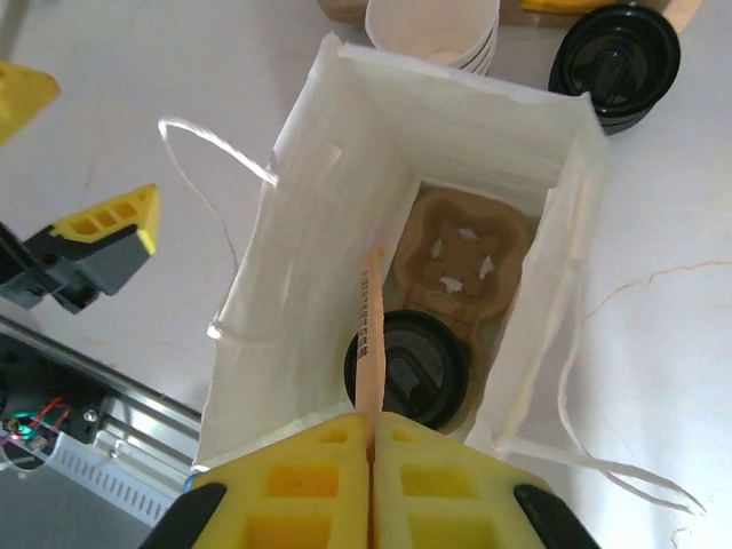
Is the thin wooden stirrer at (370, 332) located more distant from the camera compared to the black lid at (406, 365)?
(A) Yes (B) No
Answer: (B) No
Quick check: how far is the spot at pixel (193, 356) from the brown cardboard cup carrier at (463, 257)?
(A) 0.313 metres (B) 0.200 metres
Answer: (A) 0.313 metres
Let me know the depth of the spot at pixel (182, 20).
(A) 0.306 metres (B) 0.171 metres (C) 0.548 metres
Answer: (C) 0.548 metres
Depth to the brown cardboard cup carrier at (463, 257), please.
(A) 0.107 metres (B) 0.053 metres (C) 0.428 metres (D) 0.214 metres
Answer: (C) 0.428 metres
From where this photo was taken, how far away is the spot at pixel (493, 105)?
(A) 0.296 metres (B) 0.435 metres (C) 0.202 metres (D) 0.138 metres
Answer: (C) 0.202 metres
